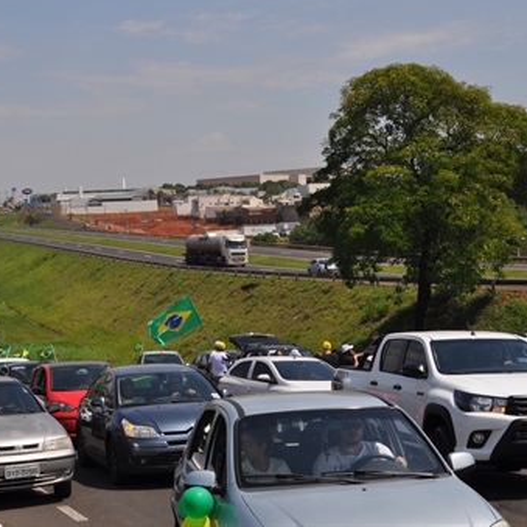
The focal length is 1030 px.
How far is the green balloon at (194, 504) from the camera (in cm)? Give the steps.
Endpoints: (178, 502), (214, 502)
True size ≈ 21.1 cm
Apparent size = 214 − 178 = 36 px
Distance = focal length × true size / apparent size = 1030 × 21.1 / 36 = 603.7 cm
